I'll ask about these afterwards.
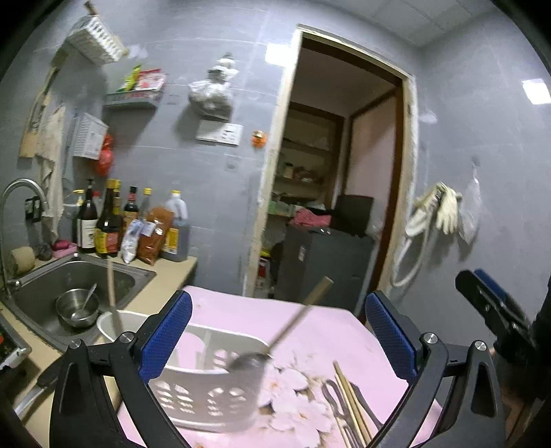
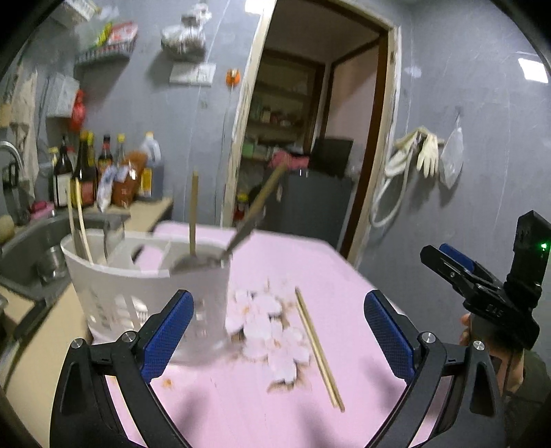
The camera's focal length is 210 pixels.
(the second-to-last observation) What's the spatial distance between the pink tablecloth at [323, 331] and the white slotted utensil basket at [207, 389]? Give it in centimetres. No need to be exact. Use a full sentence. From the pink tablecloth at [323, 331] to the white slotted utensil basket at [207, 389] it is 36 centimeters.
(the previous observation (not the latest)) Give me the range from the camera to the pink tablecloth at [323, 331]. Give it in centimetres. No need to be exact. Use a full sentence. The distance from the camera to the pink tablecloth at [323, 331] comes out to 45 centimeters.
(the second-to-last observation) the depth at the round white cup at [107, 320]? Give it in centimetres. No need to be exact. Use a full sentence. The round white cup at [107, 320] sits 16 centimeters from the camera.
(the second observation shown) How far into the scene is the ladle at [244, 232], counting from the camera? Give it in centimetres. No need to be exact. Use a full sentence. From the lens, the ladle at [244, 232] is about 17 centimeters away.
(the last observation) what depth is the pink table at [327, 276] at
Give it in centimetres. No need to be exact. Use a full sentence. Looking through the camera, the pink table at [327, 276] is about 43 centimeters away.
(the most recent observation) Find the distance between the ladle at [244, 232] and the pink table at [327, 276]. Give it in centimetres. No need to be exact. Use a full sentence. Measured in 3D, the distance from the ladle at [244, 232] to the pink table at [327, 276] is 31 centimeters.
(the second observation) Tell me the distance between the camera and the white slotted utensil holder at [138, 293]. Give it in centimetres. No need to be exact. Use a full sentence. Seen from the camera, the white slotted utensil holder at [138, 293] lies at a depth of 14 centimeters.
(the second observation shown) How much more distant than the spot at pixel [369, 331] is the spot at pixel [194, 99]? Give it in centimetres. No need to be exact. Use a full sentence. With the spot at pixel [369, 331] set to zero depth, the spot at pixel [194, 99] sits at 35 centimeters.
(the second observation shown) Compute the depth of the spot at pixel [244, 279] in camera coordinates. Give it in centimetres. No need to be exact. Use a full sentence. Seen from the camera, the spot at pixel [244, 279] lies at a depth of 37 centimeters.
